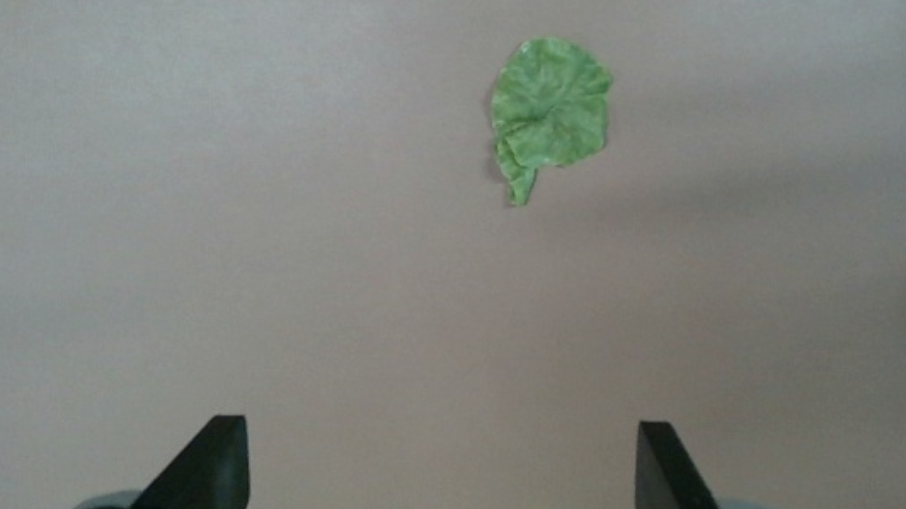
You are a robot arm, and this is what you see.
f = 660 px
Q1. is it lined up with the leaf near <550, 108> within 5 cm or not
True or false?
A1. false

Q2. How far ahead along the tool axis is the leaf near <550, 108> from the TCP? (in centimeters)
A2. 42.9

